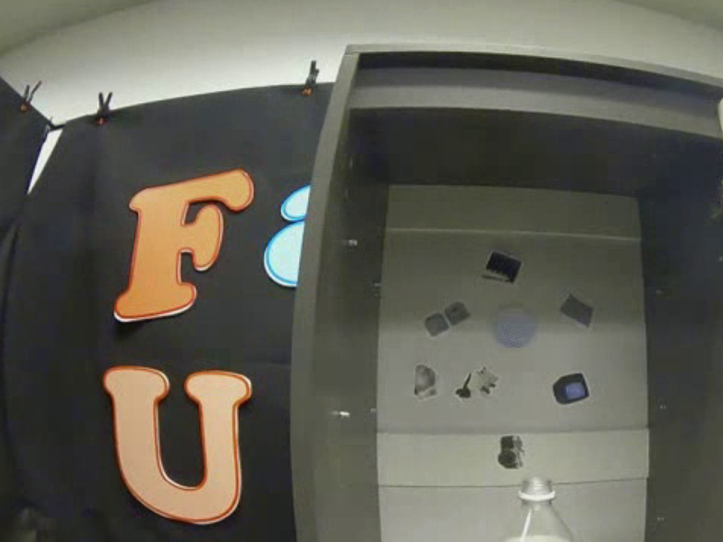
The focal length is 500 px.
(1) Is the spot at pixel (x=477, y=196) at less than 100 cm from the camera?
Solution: yes
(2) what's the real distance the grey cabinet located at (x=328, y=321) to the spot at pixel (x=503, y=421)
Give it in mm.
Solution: 298 mm
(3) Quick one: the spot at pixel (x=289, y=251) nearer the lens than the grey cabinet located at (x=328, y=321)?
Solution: no
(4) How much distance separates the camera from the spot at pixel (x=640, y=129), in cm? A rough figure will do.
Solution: 38 cm
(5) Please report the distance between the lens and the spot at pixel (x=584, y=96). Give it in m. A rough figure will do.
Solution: 0.39 m
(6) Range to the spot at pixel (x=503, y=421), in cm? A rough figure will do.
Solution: 53 cm
